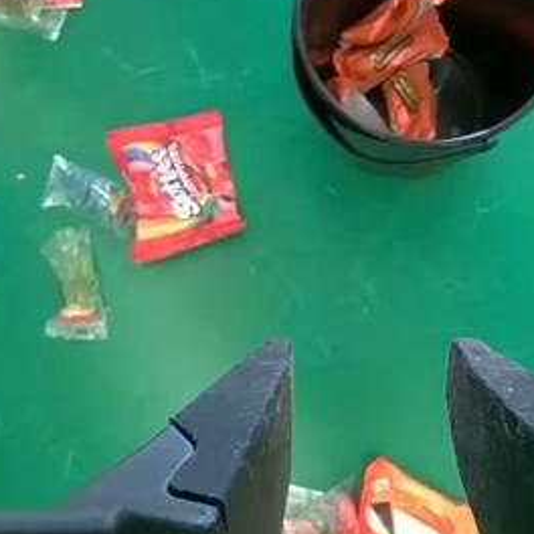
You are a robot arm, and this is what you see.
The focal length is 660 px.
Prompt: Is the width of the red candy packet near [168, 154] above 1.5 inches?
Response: yep

